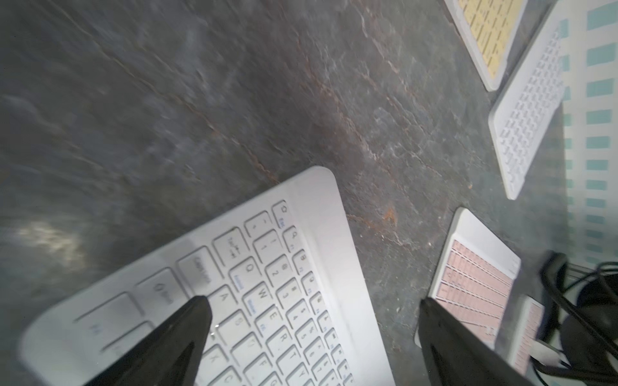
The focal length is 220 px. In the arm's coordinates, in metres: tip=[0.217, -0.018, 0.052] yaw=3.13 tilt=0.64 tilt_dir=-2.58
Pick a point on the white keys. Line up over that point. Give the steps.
White keys: at (277, 271)
Where the gripper would land: (275, 268)
Offset right in the picture ≈ 0.001 m
Offset up in the picture ≈ -0.002 m
Picture right, in the arm's axes = (cos(yaw), sin(yaw)) = (cos(3.13), sin(3.13)) = (-1.000, 0.012)
Picture up, in the arm's axes = (-sin(yaw), cos(yaw)) = (-0.012, -1.000)
Move = offset right × picture right + offset up × picture up = 0.001 × (-1.000, 0.012) + (-0.002) × (-0.012, -1.000) = (-0.001, 0.002) m
New position = tip + move = (0.217, -0.018) + (-0.001, 0.002) = (0.216, -0.016) m
Distance to move = √((-0.001)² + 0.002²) = 0.002 m
Already lined up (within 0.02 m)? 0.002 < 0.02, so yes
